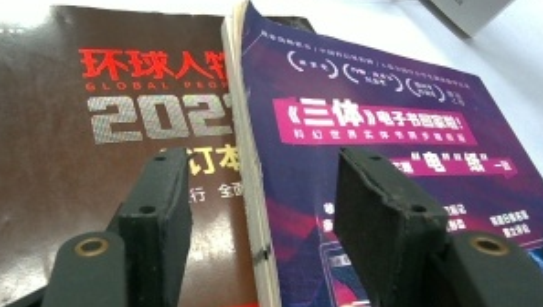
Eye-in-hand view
Does the point at [8, 24] appear closer to the camera than the point at [437, 30] in this picture?
yes
From where this photo was taken, how far away is the point at [393, 198] in centimeters? Just the number.
7.9
How much farther from the camera is the point at [319, 110] than the point at [134, 245] in centimeters? Just the number.
11.8
Say the depth of the point at [309, 48]. (Unit: centimeters) Just the number.
21.1
Please give distance of the point at [437, 30] from the point at [393, 198]. (Unit: centimeters) Just the number.
27.9
Depth reading at the point at [313, 256] in centimeters? Just the number.
14.1
